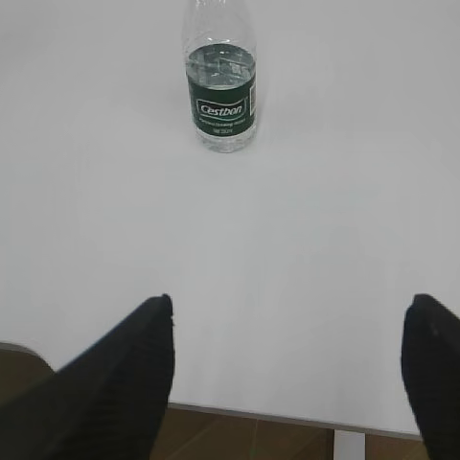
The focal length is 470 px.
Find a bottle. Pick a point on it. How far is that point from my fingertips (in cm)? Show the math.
Where the fingertips would meet: at (285, 311), depth ≈ 12.1 cm
Bottle: at (218, 31), depth ≈ 33.8 cm
Ahead = object depth - fingertip depth = 33.8 - 12.1 = 21.7 cm
Right of the fingertips ≈ -5.0 cm
Down from the fingertips ≈ -15.5 cm
Total distance = sqrt(ahead^2 + right^2 + down^2) = sqrt(21.7^2 + (-5.0)^2 + (-15.5)^2) = 27.1 cm
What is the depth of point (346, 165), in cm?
41.8
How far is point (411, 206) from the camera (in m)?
0.393
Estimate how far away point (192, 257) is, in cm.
35.8
